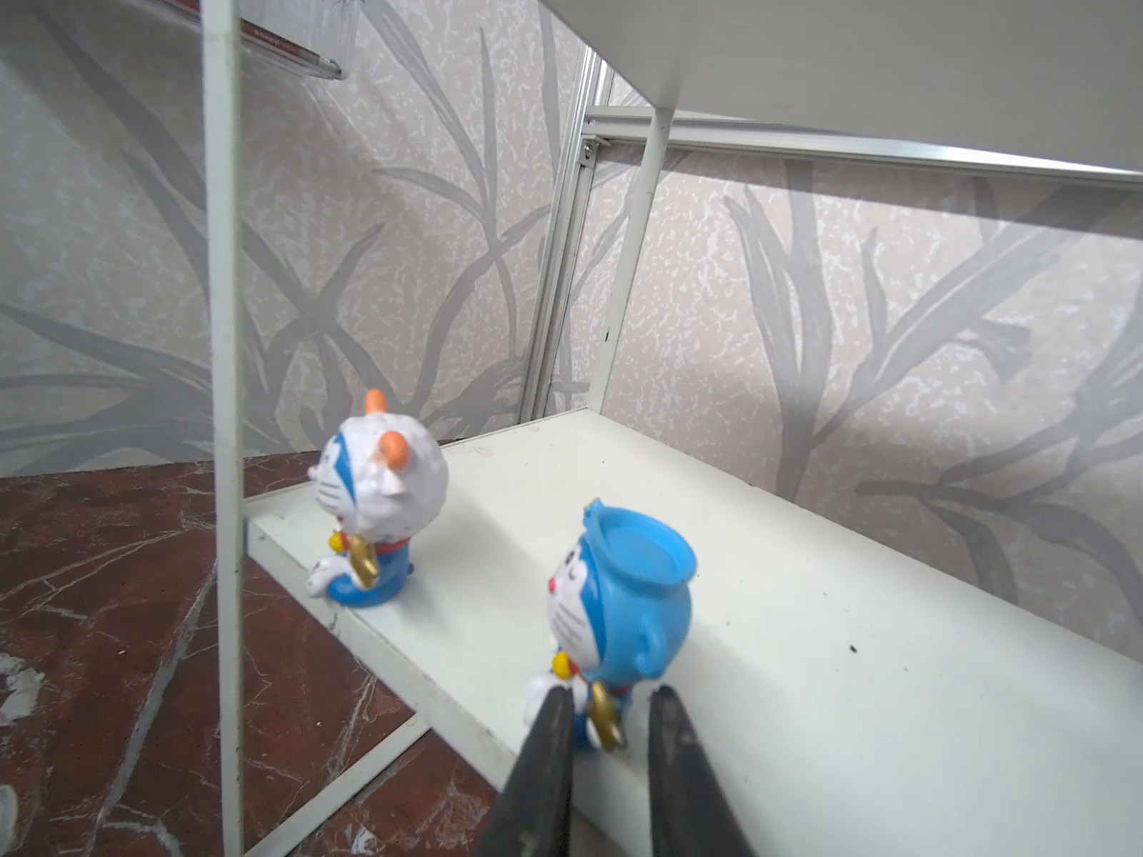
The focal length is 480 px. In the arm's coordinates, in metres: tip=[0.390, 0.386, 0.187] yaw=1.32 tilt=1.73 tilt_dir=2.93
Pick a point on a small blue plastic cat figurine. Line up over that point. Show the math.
Small blue plastic cat figurine: at (620, 600)
Going straight down, the gripper lands at: (599, 707)
Gap right in the picture ≈ -0.002 m
Gap up in the picture ≈ 0.000 m
Picture right, in the arm's axes = (cos(yaw), sin(yaw)) = (cos(1.32), sin(1.32)) = (0.248, 0.969)
Picture up, in the arm's axes = (-sin(yaw), cos(yaw)) = (-0.969, 0.248)
Move = gap right × picture right + gap up × picture up = -0.002 × (0.248, 0.969) + 0.000 × (-0.969, 0.248) = (0.000, -0.002) m
Target = tip + move = (0.390, 0.386) + (0.000, -0.002) = (0.390, 0.384) m
Distance to move = √(0.000² + (-0.002)²) = 0.002 m
Lined up before moving (within 0.02 m)? 0.002 < 0.02, so yes
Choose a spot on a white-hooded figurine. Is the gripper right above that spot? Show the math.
White-hooded figurine: at (382, 490)
Going straight down, the gripper lands at: (599, 707)
Gap right in the picture ≈ -0.054 m
Gap up in the picture ≈ 0.023 m
Picture right, in the arm's axes = (cos(yaw), sin(yaw)) = (cos(1.32), sin(1.32)) = (0.248, 0.969)
Picture up, in the arm's axes = (-sin(yaw), cos(yaw)) = (-0.969, 0.248)
Move = gap right × picture right + gap up × picture up = -0.054 × (0.248, 0.969) + 0.023 × (-0.969, 0.248) = (-0.036, -0.047) m
Target = tip + move = (0.390, 0.386) + (-0.036, -0.047) = (0.354, 0.339) m
Distance to move = √((-0.036)² + (-0.047)²) = 0.059 m
Lined up (within 0.02 m)? 0.059 ≥ 0.02, so no
